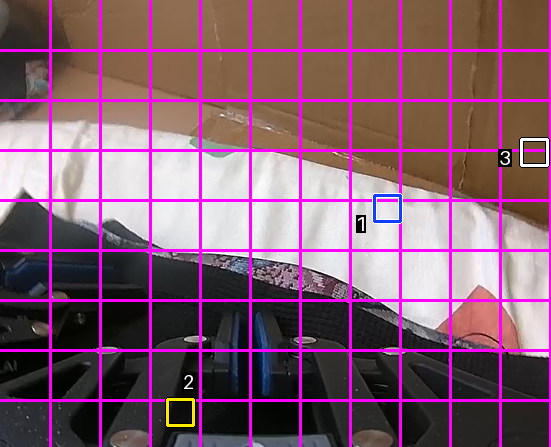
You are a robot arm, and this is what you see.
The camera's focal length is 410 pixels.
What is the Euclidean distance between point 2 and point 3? 8.9 inches
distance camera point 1 9.4 inches
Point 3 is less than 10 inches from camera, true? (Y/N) Y
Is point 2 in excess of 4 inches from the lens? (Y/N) N
